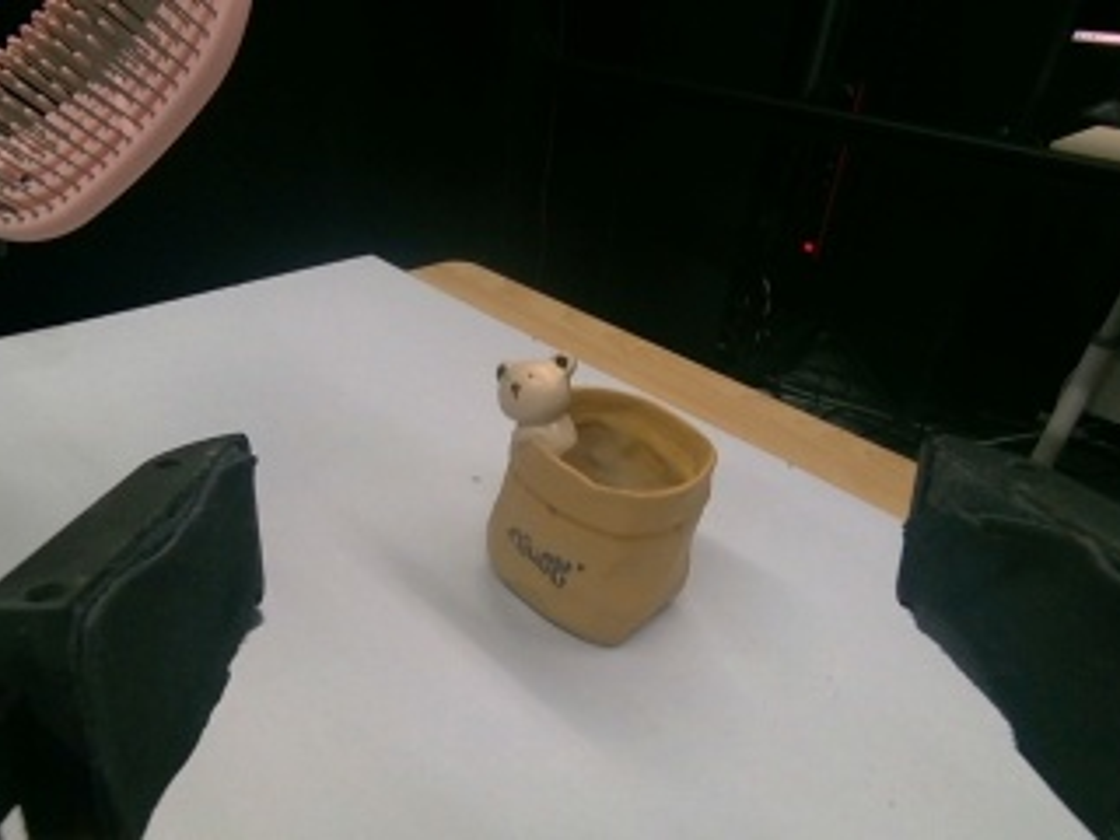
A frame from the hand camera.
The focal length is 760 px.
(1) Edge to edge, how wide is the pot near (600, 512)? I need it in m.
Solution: I'd estimate 0.074 m.
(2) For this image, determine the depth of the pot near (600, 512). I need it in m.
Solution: The depth is 0.267 m.
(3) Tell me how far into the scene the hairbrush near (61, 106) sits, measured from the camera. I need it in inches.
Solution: It's about 8.5 in away.
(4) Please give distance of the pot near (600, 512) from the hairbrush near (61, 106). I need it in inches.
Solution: Straight line: 8.2 in.
